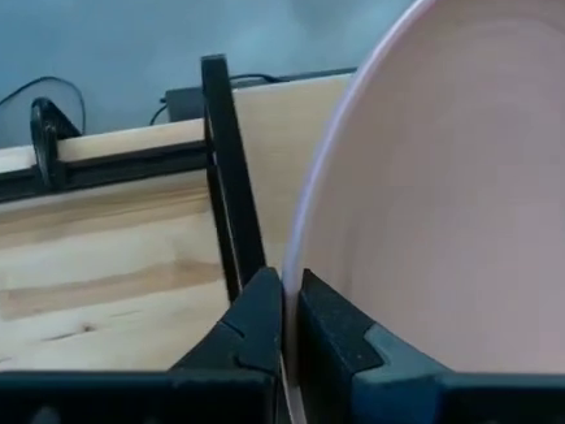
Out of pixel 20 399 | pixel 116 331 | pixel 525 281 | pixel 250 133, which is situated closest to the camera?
pixel 20 399

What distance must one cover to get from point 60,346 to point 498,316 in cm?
30.6

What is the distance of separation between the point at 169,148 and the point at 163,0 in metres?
1.19

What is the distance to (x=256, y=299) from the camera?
84 millimetres

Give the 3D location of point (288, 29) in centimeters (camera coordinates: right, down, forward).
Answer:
(1.8, -58.7, 135.9)

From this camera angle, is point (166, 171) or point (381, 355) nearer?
point (381, 355)

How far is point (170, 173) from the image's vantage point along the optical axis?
1.144 feet

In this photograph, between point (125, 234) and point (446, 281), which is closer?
point (446, 281)

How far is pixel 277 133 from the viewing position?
21.5 centimetres

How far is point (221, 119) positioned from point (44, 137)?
20.3 centimetres

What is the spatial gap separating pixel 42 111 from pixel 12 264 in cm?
12.4

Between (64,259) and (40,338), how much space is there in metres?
0.06

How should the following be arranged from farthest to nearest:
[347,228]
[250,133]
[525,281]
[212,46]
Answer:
1. [212,46]
2. [250,133]
3. [525,281]
4. [347,228]

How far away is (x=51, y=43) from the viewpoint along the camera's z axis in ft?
4.03

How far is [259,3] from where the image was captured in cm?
136.1

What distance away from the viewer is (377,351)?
2.57 inches

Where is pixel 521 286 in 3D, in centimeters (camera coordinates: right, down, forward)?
(7.8, 2.4, 14.3)

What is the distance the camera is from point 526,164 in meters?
0.14

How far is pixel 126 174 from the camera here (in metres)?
0.33

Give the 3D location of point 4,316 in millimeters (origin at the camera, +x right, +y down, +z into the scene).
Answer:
(-218, 82, 310)

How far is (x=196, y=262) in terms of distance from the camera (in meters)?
0.34

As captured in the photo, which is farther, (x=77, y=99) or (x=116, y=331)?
(x=77, y=99)

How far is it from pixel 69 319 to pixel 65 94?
109.9 centimetres
